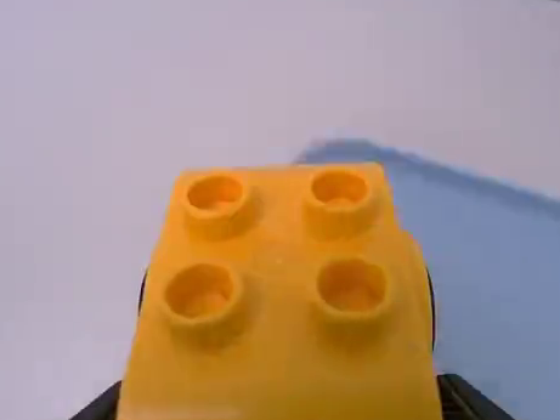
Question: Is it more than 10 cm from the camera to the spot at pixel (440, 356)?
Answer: Yes.

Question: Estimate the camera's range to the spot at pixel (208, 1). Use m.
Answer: 0.310 m.

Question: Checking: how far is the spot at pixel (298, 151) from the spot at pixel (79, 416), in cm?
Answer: 20.8 cm.

